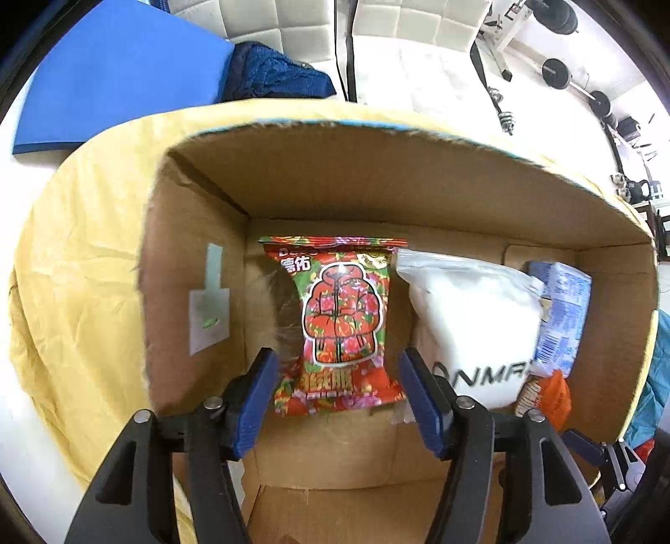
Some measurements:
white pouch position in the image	(473,318)
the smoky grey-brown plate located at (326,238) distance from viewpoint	not in the image
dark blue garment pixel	(271,75)
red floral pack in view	yep
